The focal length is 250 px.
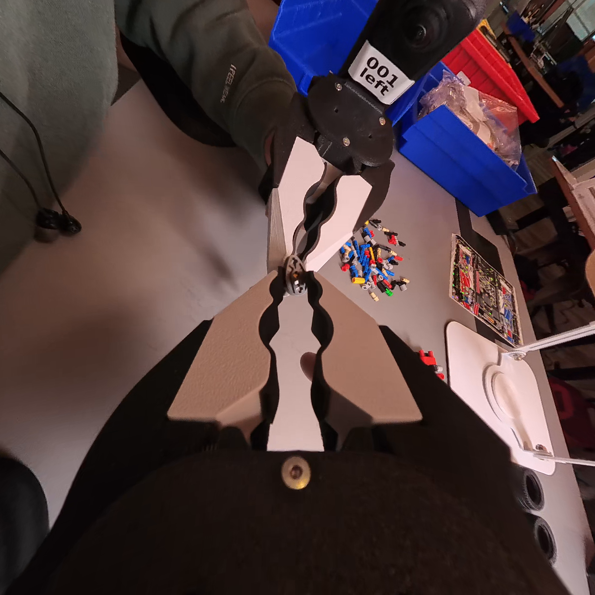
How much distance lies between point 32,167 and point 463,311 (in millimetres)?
518

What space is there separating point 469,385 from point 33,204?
1.596 feet

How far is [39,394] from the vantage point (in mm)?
152

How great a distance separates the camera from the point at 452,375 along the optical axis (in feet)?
1.095

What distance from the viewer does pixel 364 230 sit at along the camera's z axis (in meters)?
0.356

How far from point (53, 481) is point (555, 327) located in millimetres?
2743

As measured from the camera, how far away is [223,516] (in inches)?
1.72

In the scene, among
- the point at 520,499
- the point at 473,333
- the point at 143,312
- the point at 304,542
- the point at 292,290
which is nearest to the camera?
the point at 304,542

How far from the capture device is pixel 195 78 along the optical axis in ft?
0.797

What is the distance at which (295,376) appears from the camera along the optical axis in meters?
0.234

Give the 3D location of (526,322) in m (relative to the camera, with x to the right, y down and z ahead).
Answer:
(0.463, 0.051, 0.505)

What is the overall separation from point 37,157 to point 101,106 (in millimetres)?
79

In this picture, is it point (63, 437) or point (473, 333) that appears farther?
point (473, 333)

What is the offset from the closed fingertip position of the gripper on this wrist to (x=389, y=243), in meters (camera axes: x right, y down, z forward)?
(0.140, -0.068, 0.229)

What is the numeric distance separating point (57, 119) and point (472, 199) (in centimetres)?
67.6

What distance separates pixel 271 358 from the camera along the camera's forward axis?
0.080 metres

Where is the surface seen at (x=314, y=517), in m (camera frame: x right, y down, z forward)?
(0.003, 0.039, 0.044)

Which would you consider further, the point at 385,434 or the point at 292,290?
the point at 292,290

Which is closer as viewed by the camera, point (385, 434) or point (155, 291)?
point (385, 434)

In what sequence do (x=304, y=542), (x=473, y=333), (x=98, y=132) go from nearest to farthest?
(x=304, y=542) < (x=98, y=132) < (x=473, y=333)

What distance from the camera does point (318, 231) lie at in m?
0.161

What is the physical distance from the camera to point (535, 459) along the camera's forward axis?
0.350 meters

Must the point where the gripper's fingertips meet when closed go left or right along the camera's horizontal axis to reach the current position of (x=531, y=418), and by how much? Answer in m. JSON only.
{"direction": "right", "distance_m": 0.358}

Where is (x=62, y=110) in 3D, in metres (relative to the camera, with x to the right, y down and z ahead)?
(-0.155, -0.123, 0.164)

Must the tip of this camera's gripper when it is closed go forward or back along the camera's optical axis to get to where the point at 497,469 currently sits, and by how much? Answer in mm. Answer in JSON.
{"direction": "back", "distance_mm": 99}

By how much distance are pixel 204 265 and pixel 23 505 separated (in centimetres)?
17.9

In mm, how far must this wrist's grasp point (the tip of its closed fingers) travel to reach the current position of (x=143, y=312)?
130
